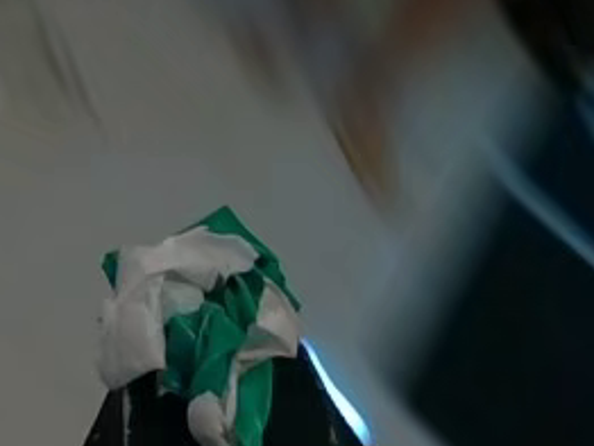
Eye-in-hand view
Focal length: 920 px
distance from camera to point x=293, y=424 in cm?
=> 7.8 cm
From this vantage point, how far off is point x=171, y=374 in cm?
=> 8.4 cm
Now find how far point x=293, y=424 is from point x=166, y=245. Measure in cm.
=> 3.1 cm
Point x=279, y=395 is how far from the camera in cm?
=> 8.1 cm
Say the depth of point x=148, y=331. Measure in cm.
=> 8.8 cm
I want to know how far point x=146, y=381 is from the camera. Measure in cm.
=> 8.4 cm
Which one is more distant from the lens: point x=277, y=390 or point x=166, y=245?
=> point x=166, y=245
